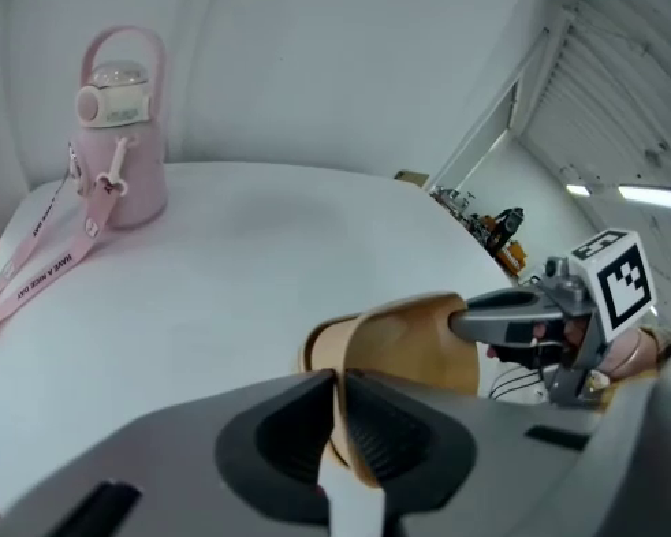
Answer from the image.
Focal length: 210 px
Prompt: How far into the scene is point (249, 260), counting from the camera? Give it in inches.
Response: About 9.5 in from the camera.

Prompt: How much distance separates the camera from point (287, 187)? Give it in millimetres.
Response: Roughly 380 mm from the viewpoint.

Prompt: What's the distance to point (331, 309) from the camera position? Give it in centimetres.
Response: Around 24.7 cm.

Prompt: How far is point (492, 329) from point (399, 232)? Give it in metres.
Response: Around 0.338 m.

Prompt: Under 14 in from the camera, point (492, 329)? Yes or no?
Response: Yes

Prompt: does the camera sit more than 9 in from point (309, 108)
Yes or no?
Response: Yes

